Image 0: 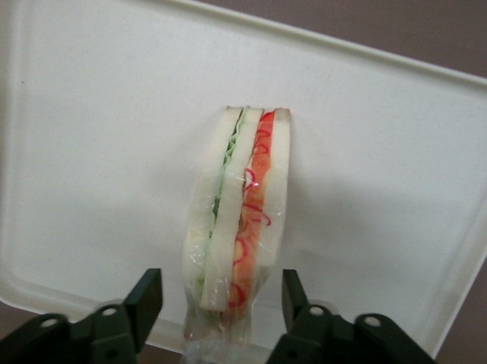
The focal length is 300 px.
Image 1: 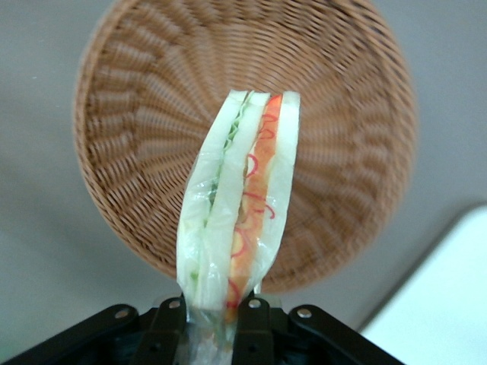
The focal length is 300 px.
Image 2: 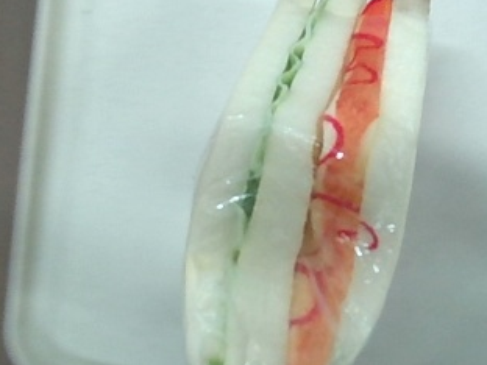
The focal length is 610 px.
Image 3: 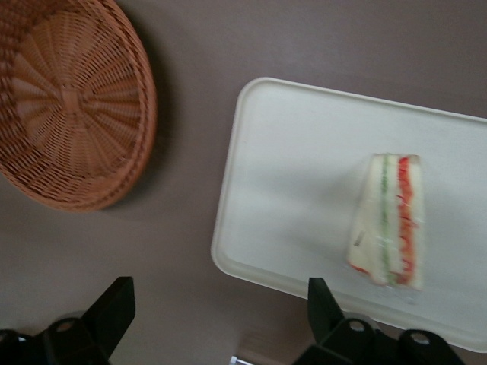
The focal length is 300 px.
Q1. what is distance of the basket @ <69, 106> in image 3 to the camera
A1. 16.0 inches

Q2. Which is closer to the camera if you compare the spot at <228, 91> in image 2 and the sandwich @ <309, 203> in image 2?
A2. the sandwich @ <309, 203> in image 2

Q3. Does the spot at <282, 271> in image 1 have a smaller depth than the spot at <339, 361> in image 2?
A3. no

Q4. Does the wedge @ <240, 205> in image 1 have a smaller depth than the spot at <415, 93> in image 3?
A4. yes

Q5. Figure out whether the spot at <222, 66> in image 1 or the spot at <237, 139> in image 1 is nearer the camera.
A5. the spot at <237, 139> in image 1

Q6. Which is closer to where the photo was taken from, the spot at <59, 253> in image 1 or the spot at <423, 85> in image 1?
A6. the spot at <423, 85> in image 1

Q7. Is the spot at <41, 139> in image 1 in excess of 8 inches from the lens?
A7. yes

